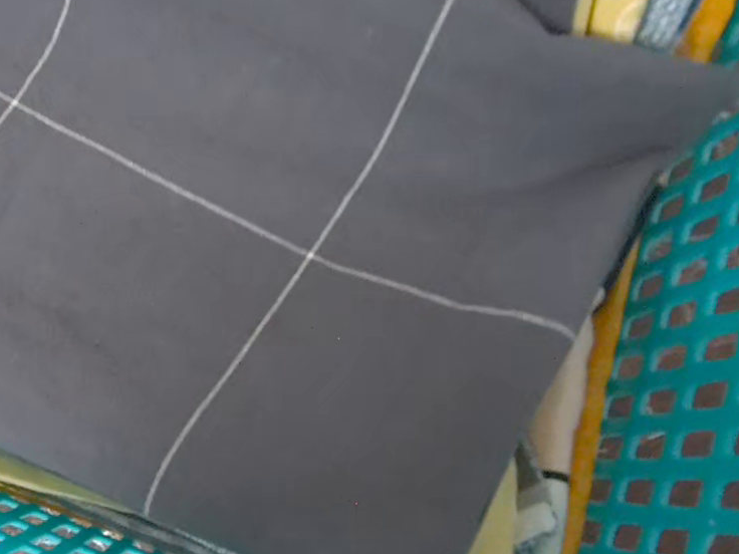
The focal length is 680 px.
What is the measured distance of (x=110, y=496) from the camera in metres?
0.159

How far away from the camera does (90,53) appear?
7.76 inches

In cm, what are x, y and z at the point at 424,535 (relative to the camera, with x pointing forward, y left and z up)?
(16.4, -1.3, -5.7)

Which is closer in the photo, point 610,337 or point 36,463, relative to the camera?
point 36,463

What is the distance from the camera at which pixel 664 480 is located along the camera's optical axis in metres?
0.175

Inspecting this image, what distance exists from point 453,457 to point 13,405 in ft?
0.372

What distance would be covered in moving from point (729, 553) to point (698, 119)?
0.302 ft

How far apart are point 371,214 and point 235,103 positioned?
0.158 feet

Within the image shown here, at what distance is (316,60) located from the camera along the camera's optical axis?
198 mm

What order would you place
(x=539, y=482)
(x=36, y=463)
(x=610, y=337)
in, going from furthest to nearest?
(x=610, y=337), (x=539, y=482), (x=36, y=463)

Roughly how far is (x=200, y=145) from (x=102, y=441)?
83mm

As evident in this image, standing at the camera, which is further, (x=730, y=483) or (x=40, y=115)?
(x=40, y=115)

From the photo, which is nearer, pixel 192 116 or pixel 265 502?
pixel 265 502

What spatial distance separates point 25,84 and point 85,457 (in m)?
0.108

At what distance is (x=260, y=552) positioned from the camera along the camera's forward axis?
16.0 centimetres

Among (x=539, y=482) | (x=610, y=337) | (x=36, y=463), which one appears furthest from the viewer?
(x=610, y=337)

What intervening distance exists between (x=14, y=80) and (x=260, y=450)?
0.421 ft

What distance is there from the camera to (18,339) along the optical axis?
16.8 cm

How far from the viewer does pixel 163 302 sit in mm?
179

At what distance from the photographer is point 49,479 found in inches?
6.48

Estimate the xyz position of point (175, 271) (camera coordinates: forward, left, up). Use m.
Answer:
(0.182, 0.053, 0.002)

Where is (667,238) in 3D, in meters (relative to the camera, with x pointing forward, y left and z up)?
(0.209, -0.072, 0.007)

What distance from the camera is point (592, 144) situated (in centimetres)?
19.5
